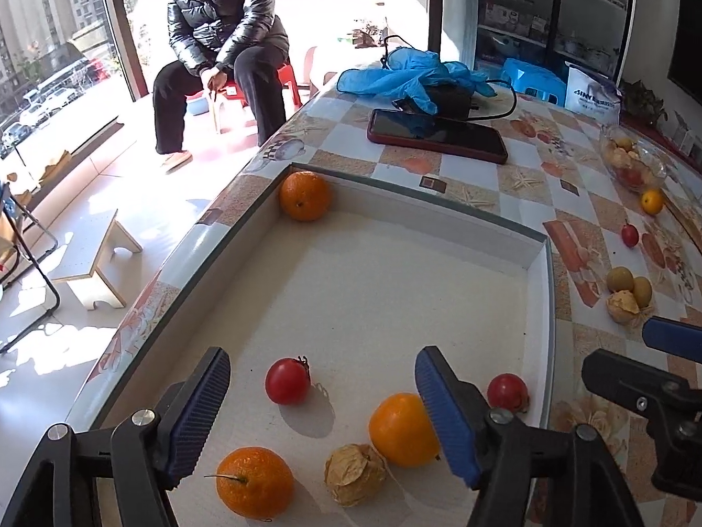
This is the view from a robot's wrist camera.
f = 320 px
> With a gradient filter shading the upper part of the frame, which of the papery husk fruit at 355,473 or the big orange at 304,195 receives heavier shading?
The big orange.
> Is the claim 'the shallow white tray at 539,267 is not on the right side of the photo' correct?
No.
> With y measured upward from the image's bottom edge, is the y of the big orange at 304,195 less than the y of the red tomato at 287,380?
No.
